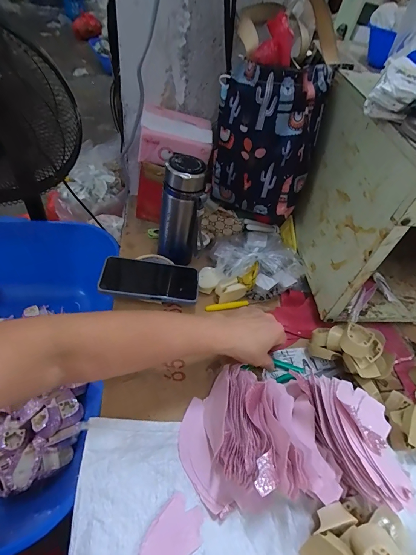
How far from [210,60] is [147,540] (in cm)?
69.9

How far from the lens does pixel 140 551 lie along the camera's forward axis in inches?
12.52

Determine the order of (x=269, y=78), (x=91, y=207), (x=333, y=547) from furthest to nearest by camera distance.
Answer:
(x=91, y=207), (x=269, y=78), (x=333, y=547)

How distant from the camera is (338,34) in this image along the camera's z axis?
6.895ft

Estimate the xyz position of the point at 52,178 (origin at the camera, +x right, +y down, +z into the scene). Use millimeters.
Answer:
(-301, -193, 582)

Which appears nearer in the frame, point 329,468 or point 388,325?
point 329,468

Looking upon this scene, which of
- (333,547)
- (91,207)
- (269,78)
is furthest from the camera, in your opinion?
(91,207)

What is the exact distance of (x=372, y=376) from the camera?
42.7cm

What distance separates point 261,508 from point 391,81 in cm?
50.9

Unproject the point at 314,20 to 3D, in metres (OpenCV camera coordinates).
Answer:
(0.176, -0.427, 0.498)

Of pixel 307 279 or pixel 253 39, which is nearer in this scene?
pixel 253 39

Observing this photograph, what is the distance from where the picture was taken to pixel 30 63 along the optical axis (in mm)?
437

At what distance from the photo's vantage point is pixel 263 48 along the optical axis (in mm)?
394

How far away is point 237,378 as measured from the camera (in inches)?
15.56

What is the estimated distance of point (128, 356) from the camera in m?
0.323

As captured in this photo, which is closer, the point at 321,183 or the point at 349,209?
the point at 349,209

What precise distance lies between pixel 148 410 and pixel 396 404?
35.3 centimetres

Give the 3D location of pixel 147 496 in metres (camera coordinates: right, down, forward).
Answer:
(-0.071, 0.255, 0.349)

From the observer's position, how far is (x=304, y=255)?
577mm

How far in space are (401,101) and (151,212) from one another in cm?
46.7

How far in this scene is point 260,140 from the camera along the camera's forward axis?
0.459 m

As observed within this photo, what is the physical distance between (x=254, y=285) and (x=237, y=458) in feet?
0.959

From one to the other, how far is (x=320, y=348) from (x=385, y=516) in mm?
208
